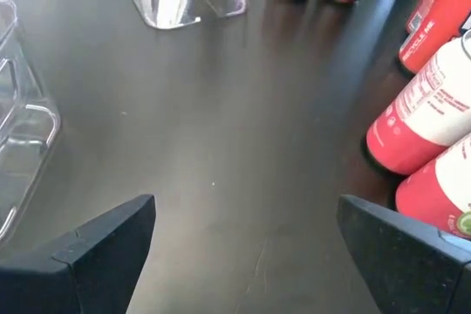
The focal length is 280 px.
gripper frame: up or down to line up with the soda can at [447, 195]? Down.
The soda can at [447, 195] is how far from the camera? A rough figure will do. 20 cm.
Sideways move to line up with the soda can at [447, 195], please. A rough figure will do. Right 15 cm.
